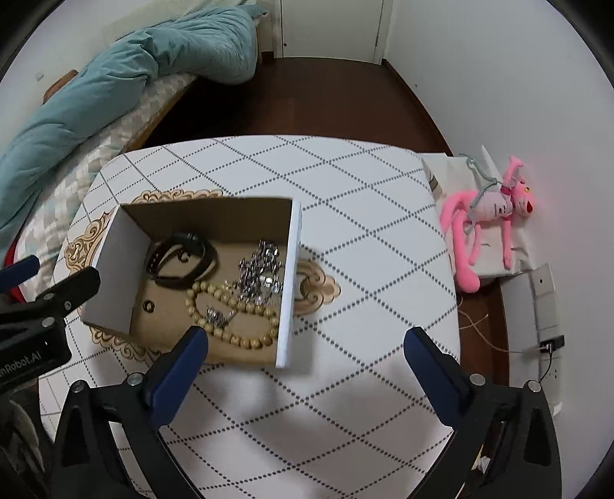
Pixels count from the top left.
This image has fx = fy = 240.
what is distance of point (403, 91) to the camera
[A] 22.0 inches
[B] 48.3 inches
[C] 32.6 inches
B

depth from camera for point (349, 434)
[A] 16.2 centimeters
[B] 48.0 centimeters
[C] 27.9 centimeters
A

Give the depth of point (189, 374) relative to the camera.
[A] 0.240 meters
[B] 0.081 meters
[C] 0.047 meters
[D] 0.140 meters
B

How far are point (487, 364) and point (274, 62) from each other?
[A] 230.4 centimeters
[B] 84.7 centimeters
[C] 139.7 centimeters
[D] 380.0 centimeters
A

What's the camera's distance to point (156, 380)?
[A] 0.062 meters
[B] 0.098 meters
A

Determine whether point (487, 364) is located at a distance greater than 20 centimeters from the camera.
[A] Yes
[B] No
A

